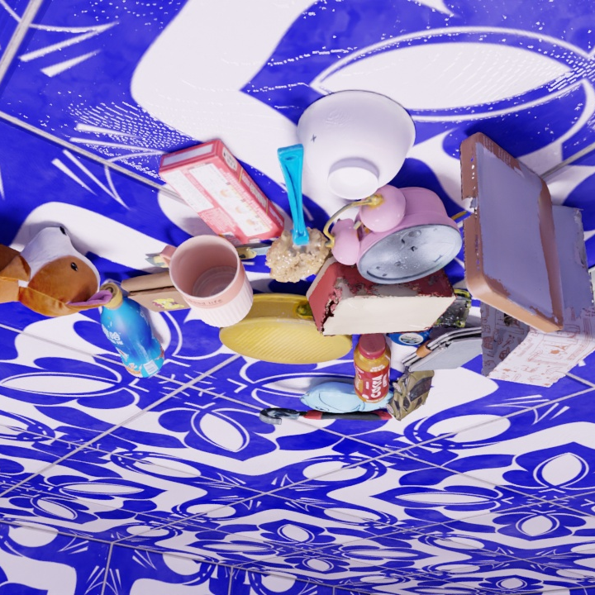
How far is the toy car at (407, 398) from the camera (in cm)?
123.0
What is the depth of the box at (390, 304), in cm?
91.9
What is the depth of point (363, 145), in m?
0.712
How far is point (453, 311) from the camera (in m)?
0.999
